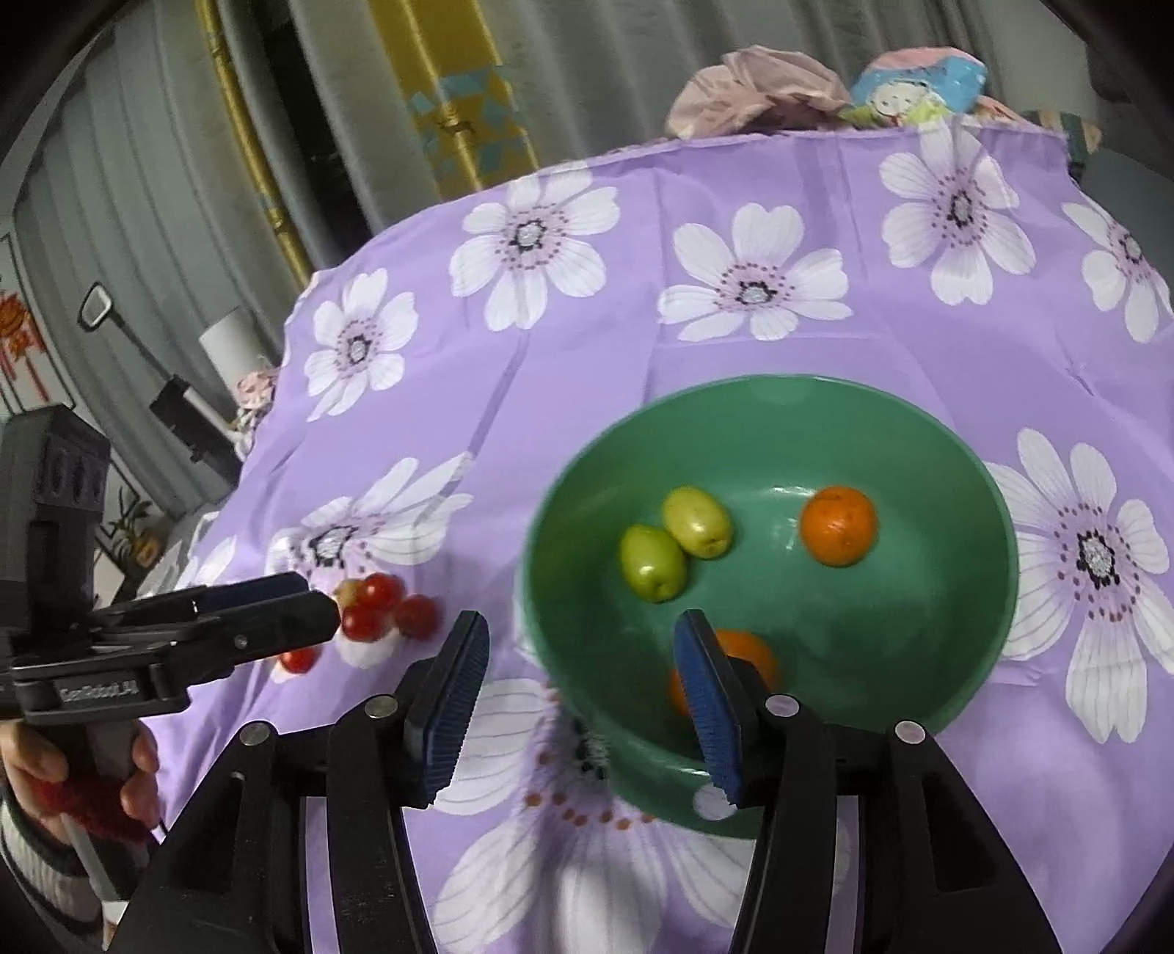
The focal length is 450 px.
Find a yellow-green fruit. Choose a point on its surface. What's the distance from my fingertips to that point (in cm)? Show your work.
Where the fingertips would meet: at (588, 628), depth ≈ 12.9 cm
Yellow-green fruit: at (695, 518), depth ≈ 23.8 cm
Forward = object depth - fingertip depth = 23.8 - 12.9 = 10.9 cm
Right of the fingertips ≈ 5.8 cm
Down from the fingertips ≈ -2.9 cm
Straight-line distance = √(forward² + right² + down²) = √(10.9² + 5.8² + (-2.9)²) = 12.7 cm
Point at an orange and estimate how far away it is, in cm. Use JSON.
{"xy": [837, 521], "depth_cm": 19.9}
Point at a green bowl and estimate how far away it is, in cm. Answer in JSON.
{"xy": [882, 641], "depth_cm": 17.6}
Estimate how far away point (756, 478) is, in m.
0.254
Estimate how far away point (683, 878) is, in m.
0.130
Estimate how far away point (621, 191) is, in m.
0.483
